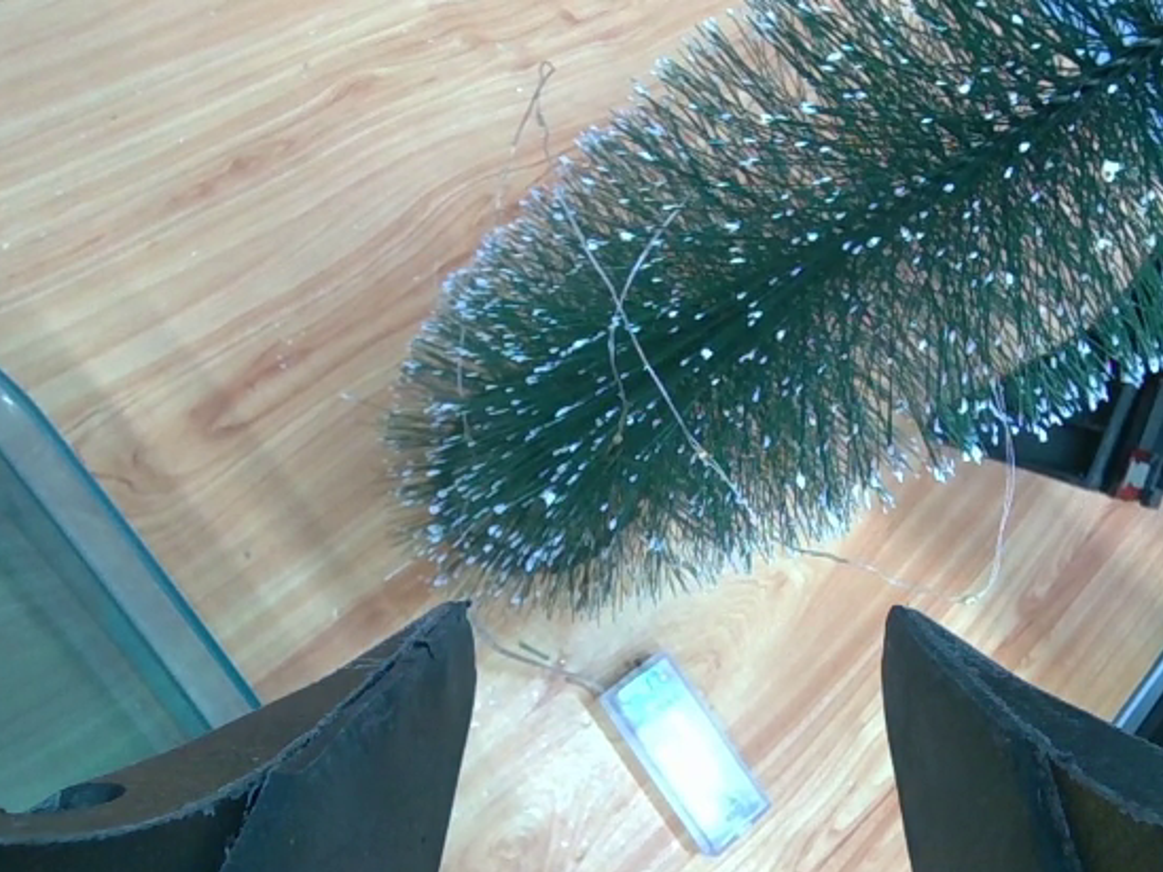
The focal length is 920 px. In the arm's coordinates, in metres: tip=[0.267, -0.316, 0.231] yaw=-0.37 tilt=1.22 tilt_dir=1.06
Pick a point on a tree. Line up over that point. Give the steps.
Tree: pixel (901, 221)
Going straight down, the gripper lands at: (470, 722)
Offset right in the picture ≈ 0.034 m
Offset up in the picture ≈ 0.072 m
Picture right, in the arm's axes = (cos(yaw), sin(yaw)) = (cos(-0.37), sin(-0.37)) = (0.932, -0.362)
Picture up, in the arm's axes = (-sin(yaw), cos(yaw)) = (0.362, 0.932)
Move = offset right × picture right + offset up × picture up = 0.034 × (0.932, -0.362) + 0.072 × (0.362, 0.932) = (0.058, 0.055) m
Target = tip + move = (0.267, -0.316) + (0.058, 0.055) = (0.325, -0.261) m
Length of the move = √(0.058² + 0.055²) = 0.080 m
Already lined up (within 0.02 m)? 0.080 ≥ 0.02, so no
